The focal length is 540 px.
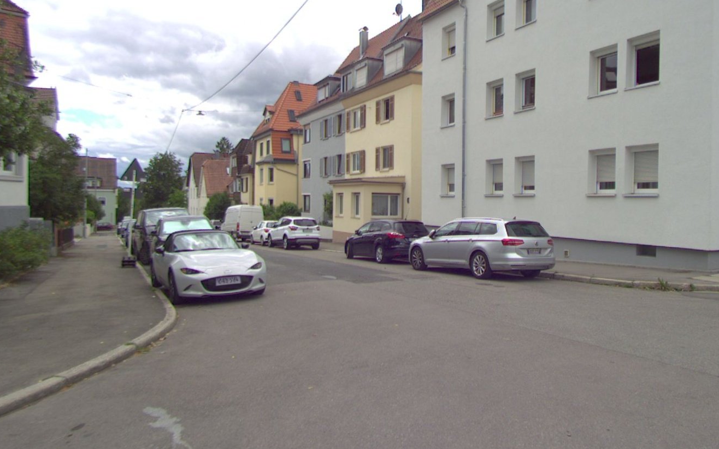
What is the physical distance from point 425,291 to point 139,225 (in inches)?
550

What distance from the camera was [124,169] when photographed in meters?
17.7

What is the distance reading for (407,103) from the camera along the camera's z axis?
3091 cm

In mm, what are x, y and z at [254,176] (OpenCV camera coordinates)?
(-12132, -5473, 63753)

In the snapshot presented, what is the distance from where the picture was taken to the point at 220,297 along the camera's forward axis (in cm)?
1039

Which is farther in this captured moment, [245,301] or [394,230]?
[394,230]

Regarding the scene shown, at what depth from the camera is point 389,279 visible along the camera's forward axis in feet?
40.2

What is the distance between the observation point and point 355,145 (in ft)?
124

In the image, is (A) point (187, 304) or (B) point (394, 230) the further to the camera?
(B) point (394, 230)

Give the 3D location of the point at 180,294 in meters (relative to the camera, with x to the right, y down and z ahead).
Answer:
(-3.14, 1.18, 9.74)

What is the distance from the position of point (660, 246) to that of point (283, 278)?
31.5ft

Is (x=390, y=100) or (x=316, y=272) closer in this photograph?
(x=316, y=272)

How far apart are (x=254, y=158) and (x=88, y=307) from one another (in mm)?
56047

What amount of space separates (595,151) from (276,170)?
4339 cm

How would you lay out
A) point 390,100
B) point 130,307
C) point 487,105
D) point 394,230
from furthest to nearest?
point 390,100 → point 487,105 → point 394,230 → point 130,307

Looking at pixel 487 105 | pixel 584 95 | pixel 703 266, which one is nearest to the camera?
pixel 703 266

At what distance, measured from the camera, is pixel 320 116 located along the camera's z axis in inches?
1718

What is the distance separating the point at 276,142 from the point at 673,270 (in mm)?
46979

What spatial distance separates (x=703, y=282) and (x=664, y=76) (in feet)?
18.0

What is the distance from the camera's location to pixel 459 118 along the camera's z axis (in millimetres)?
21570

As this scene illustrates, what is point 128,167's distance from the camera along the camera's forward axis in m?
17.8

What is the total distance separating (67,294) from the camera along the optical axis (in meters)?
10.4

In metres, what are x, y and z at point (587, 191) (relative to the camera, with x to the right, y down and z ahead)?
(6.74, -0.92, 15.73)
